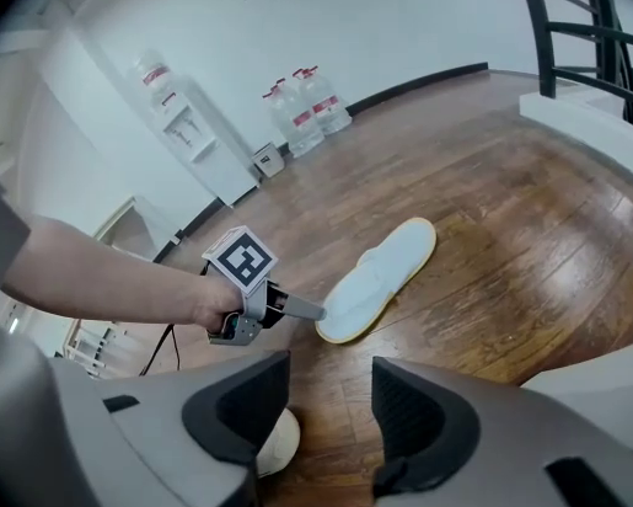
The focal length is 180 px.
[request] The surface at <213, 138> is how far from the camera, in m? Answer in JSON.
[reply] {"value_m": 1.099}
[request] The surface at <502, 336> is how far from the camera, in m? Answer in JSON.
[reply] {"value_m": 0.179}
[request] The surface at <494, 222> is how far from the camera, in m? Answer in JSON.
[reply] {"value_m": 0.283}
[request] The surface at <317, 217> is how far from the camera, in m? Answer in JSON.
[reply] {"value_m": 0.640}
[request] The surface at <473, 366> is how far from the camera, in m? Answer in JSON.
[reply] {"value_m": 0.183}
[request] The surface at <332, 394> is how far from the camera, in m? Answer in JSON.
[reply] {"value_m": 0.270}
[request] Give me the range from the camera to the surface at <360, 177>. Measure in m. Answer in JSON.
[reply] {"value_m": 0.661}
